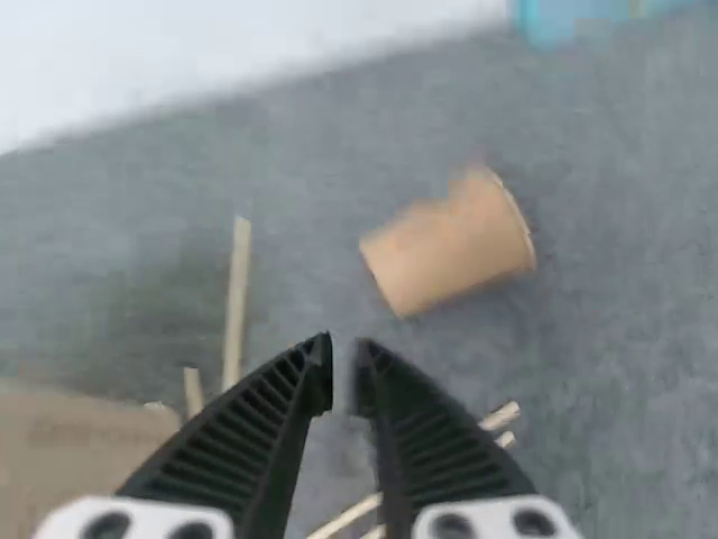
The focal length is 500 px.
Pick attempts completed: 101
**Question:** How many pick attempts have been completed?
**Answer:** 101 pick attempts

**Question:** I need to know which is nearer the camera, the paper cup located at 449,243 or pixel 528,224.
**Answer:** paper cup located at 449,243

**Question:** depth from camera for pixel 309,261
[inches] Leave out the unit.
**Answer:** 13.9

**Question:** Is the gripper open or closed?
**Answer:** Slightly open

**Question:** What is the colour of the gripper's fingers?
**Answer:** Black

**Question:** Which is farther out, pixel 119,160 or pixel 346,410?
**Answer:** pixel 119,160

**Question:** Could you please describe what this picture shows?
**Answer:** A robot gripper is positioned above a grey surface on which a brown paper cup lies on its side near several thin wooden sticks, with part of a brown object at the lower left.

